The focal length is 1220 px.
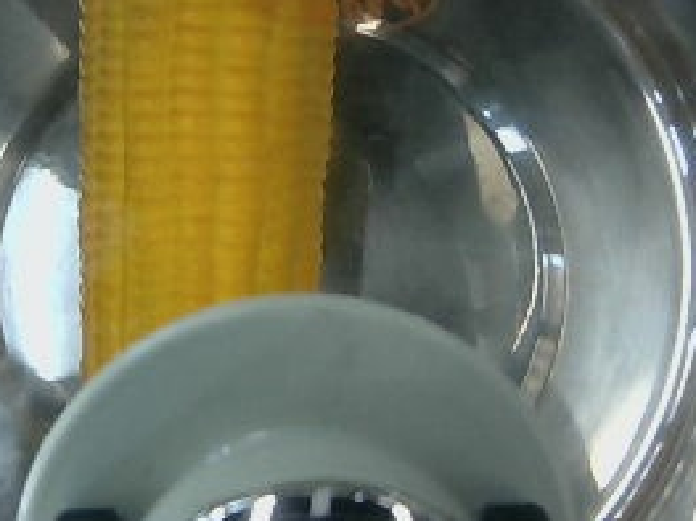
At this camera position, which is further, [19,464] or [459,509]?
[19,464]

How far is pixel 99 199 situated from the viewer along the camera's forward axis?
0.231 meters

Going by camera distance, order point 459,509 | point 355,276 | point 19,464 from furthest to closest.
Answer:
point 355,276 → point 19,464 → point 459,509

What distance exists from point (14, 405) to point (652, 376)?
0.142 metres

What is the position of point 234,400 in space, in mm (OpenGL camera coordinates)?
(-15, -18, -158)

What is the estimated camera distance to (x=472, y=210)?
0.289 meters

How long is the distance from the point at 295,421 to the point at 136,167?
8.3 cm

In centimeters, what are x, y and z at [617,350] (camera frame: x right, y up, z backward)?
(5.9, -1.9, -28.1)

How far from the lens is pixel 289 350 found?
159 mm

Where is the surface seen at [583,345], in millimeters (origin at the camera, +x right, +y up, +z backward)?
(52, -18, -285)

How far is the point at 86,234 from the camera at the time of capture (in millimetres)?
237

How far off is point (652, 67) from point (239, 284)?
0.303 feet

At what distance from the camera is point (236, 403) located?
15.8 cm

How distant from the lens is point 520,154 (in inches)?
11.09

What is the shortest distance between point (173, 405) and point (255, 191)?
7.5 cm

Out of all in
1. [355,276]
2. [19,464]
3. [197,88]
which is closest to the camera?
[197,88]

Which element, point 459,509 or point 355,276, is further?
point 355,276

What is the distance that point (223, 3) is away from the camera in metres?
0.214

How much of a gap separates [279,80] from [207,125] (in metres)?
0.015

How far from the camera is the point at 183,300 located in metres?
0.229

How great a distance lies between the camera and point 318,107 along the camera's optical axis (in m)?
0.229

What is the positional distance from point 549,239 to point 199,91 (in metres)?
0.101
